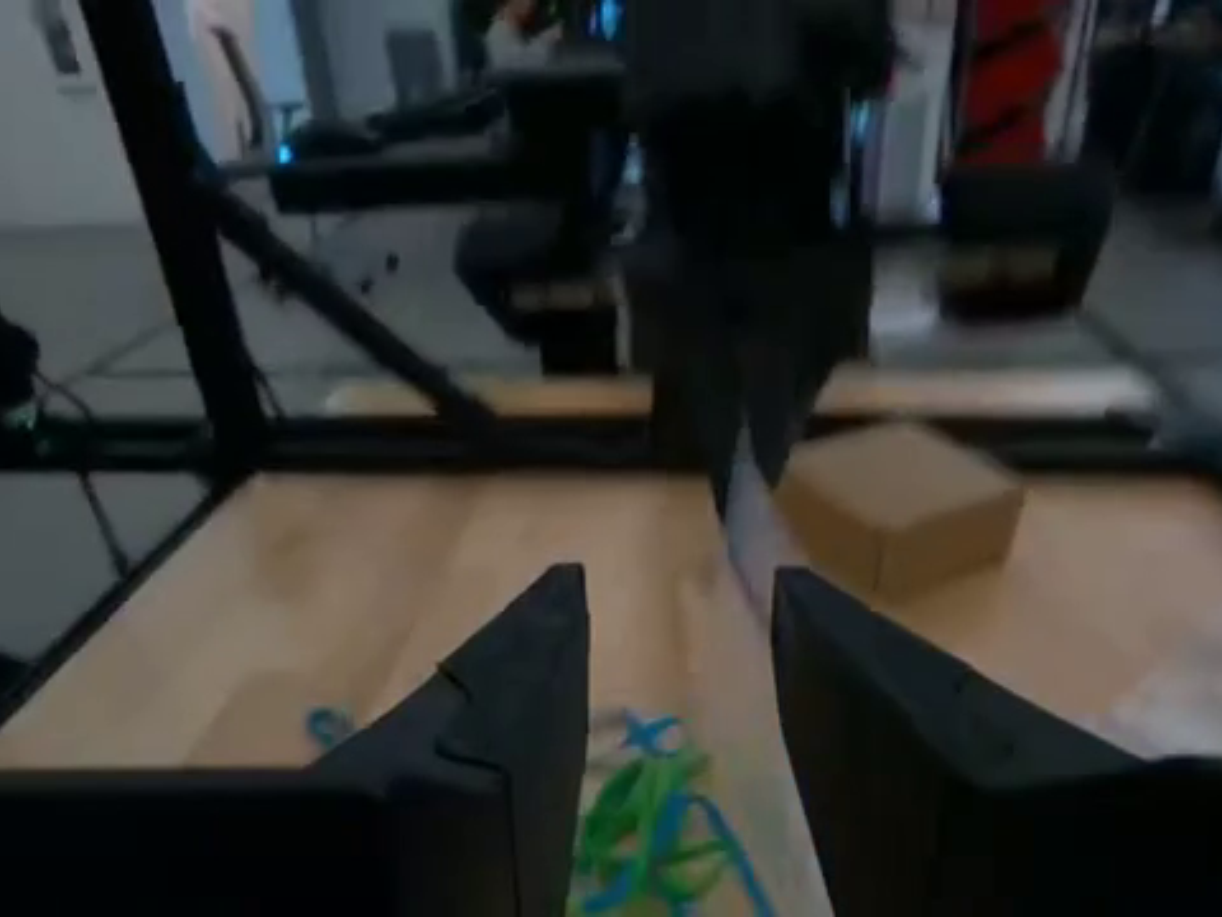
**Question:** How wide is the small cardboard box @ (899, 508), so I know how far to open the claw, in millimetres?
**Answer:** 131

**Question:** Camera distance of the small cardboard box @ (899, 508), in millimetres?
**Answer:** 477

